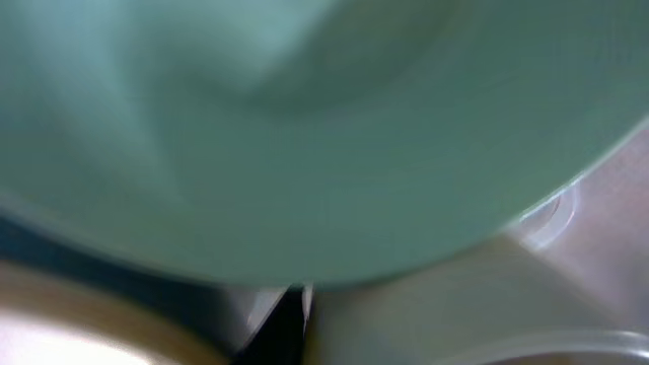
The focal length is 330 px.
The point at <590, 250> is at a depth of 192 mm.
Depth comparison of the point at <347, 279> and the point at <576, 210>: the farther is the point at <576, 210>.
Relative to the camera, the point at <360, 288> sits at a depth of 82 mm.
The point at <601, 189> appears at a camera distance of 169 mm.
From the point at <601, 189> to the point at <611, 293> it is 99 mm.
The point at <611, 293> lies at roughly 219 mm from the camera.
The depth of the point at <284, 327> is 67 mm.
